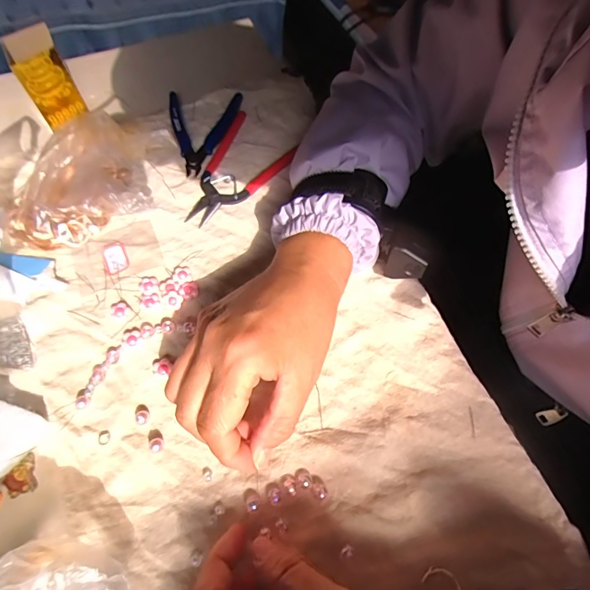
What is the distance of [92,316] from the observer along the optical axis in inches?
11.86

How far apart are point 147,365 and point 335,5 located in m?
0.99

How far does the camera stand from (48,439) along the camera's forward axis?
25.6 centimetres

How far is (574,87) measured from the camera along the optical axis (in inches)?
5.79

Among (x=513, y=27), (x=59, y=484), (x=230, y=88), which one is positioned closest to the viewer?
(x=513, y=27)

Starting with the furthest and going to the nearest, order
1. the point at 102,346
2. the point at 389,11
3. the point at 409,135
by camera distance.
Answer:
the point at 389,11 → the point at 409,135 → the point at 102,346

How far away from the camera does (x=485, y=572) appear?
0.758 ft

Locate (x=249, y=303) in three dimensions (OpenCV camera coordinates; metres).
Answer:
(-0.029, 0.005, 0.241)

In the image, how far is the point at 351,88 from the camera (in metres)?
0.33

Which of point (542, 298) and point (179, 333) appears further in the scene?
point (179, 333)

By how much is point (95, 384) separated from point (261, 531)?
0.15 meters

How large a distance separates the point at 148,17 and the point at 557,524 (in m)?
1.20

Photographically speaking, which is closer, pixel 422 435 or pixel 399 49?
pixel 422 435

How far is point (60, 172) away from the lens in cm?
32.8

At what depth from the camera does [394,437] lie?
0.26 metres

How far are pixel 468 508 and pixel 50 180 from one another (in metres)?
0.40

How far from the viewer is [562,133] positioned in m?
0.16

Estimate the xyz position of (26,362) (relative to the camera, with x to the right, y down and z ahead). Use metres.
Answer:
(-0.202, 0.051, 0.288)

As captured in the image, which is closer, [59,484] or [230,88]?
[59,484]

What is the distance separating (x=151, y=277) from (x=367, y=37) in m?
0.86

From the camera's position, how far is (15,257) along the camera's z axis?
0.32 metres

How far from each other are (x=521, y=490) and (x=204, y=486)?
20.1cm

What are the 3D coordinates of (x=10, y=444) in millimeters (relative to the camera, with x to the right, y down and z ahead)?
(-182, 95, 245)
